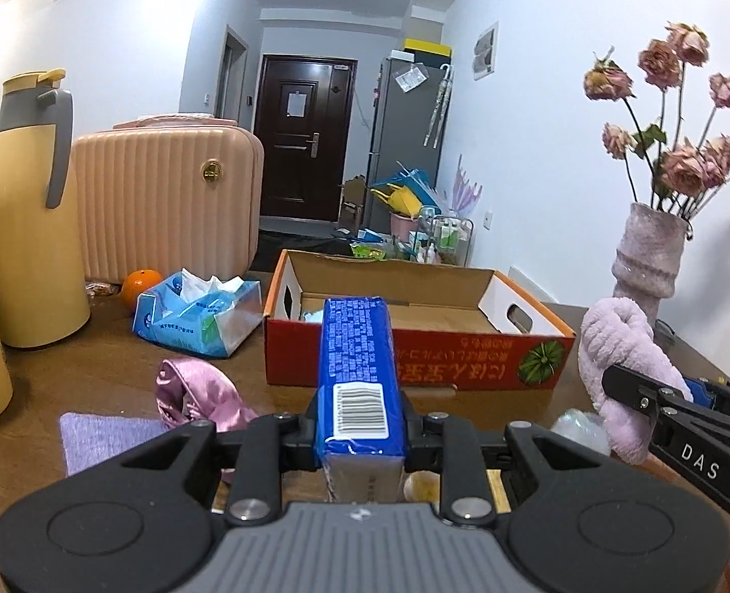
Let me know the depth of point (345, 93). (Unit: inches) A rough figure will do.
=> 167 in
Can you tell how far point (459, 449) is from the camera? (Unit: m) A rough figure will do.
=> 0.08 m
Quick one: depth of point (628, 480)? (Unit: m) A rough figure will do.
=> 0.06 m
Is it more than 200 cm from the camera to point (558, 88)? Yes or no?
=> No
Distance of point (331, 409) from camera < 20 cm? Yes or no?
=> Yes
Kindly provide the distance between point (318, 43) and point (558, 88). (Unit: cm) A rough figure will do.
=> 381 cm
